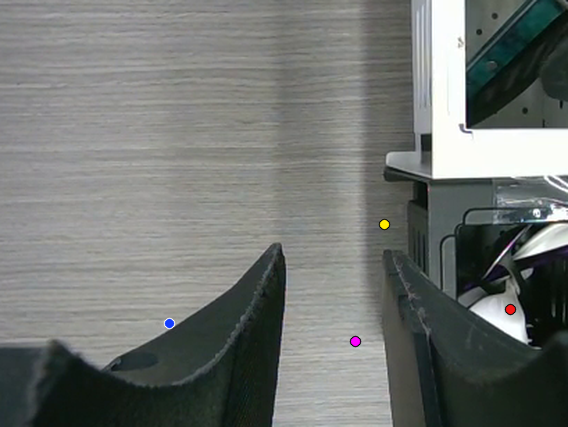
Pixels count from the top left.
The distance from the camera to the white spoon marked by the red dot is 20.8cm.
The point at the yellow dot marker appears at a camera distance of 32.3cm.
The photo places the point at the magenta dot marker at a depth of 33.2cm.
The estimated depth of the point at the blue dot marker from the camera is 33.7cm.
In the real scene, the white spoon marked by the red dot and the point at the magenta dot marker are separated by 13.8cm, point to point.
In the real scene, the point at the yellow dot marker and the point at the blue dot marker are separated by 14.0cm, point to point.
